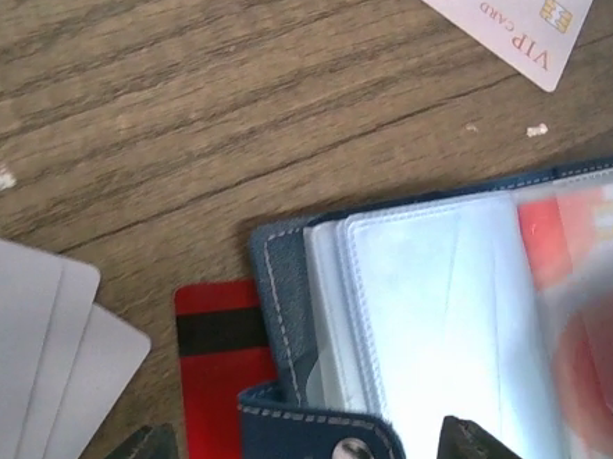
Input: On which side of the card holder seen at column 439, row 335 does the gripper appear in the picture, right or left?
Options: right | left
Output: left
Input: Moving the red striped card seen at column 214, row 377 toward the card holder seen at column 439, row 335: is that a move to the left or to the right in this view?
Options: left | right
Output: right
